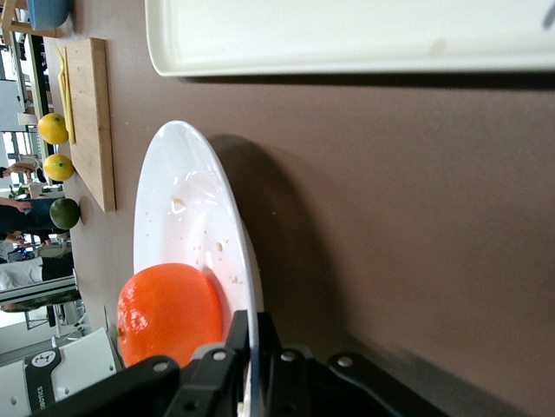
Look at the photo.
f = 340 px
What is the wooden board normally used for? It is normally used for cutting food on.
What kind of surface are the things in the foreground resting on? A plain brown tabletop
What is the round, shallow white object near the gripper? It is a white plate or shallow dish.
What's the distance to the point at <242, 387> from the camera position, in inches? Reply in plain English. 5.1 inches from the camera.
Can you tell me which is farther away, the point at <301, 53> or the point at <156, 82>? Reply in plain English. The point at <156, 82> lies farther out.
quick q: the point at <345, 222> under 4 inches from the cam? no
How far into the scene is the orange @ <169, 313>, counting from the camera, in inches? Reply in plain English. 7.3 inches or so.
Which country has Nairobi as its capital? Kenya
